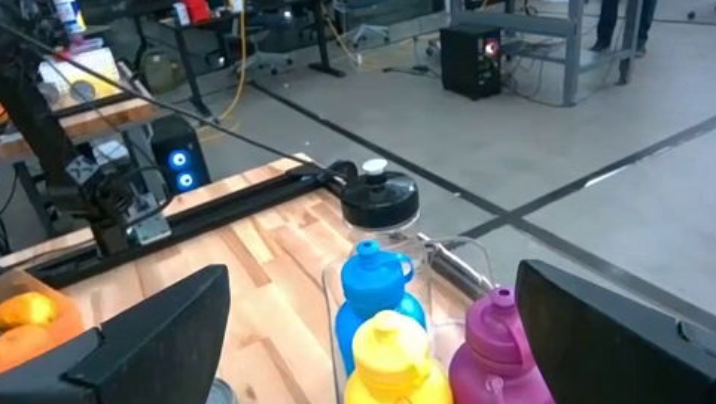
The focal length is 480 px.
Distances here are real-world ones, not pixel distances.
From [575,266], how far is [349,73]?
3.21 meters

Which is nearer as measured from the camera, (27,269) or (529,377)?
(529,377)

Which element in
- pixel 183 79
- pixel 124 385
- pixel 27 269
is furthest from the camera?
pixel 183 79

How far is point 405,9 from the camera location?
482.5 centimetres

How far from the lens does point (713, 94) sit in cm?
324.9

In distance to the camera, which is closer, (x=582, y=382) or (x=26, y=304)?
(x=582, y=382)

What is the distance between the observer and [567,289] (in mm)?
90

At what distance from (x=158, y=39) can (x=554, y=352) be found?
177.24 inches

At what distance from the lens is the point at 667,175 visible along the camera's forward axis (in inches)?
98.10

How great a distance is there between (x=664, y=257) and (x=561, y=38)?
5.159ft

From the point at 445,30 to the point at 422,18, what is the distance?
156.6cm

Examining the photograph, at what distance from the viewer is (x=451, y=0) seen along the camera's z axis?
3648mm

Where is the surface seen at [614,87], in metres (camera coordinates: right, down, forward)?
(1.848, -0.828, 3.594)

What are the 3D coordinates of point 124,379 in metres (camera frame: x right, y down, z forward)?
(-0.031, 0.024, 0.063)

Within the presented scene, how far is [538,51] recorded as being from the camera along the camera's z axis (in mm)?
3272

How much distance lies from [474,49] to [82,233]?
3.08 meters

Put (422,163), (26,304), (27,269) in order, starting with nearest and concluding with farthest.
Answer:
(26,304), (27,269), (422,163)

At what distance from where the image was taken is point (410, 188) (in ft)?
1.36

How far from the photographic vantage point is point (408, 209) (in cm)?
40.5

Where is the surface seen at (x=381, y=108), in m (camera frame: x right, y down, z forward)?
(0.182, -0.737, 3.865)

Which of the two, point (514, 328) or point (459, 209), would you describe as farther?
point (459, 209)

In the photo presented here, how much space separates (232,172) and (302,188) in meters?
2.21

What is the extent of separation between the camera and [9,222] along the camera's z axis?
76.38 inches
